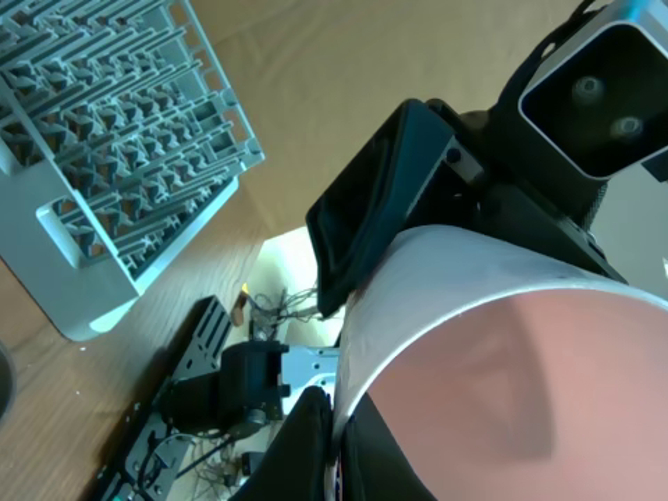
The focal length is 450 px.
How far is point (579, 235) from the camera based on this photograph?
0.545 ft

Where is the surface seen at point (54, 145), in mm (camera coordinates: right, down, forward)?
(-304, -114, 487)

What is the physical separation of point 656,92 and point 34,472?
478mm

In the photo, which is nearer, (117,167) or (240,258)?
(117,167)

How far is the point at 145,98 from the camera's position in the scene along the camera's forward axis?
2.068ft

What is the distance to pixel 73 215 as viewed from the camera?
0.393 meters

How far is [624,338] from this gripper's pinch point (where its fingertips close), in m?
0.065

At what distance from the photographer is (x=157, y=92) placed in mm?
665

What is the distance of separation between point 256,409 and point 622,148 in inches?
15.50

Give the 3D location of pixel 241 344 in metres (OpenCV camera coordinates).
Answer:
(-0.099, 0.100, 0.483)

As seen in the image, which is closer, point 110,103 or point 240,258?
point 110,103

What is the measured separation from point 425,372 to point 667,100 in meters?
0.110

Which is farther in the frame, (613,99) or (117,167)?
(117,167)

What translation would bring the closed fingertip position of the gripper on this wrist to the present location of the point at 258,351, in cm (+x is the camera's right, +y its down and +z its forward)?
(-7.9, 7.3, 38.2)

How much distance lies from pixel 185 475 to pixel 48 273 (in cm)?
28.7

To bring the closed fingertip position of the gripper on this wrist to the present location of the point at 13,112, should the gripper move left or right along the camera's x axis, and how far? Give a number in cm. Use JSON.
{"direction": "left", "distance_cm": 25.5}

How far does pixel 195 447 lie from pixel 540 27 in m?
0.861

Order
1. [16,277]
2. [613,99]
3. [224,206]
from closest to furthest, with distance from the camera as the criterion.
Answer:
1. [613,99]
2. [16,277]
3. [224,206]

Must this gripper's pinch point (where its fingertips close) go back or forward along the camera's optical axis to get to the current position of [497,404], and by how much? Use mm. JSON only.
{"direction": "forward", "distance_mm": 34}

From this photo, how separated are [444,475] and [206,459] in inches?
20.98

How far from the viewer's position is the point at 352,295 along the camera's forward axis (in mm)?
130

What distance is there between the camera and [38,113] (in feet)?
1.531

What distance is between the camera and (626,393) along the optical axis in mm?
101

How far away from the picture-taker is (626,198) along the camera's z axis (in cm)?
350.5

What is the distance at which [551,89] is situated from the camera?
151 mm

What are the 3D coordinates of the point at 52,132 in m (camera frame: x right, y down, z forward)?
(-0.307, -0.128, 0.487)

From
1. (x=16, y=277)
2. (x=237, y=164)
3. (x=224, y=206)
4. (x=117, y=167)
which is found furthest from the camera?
(x=224, y=206)
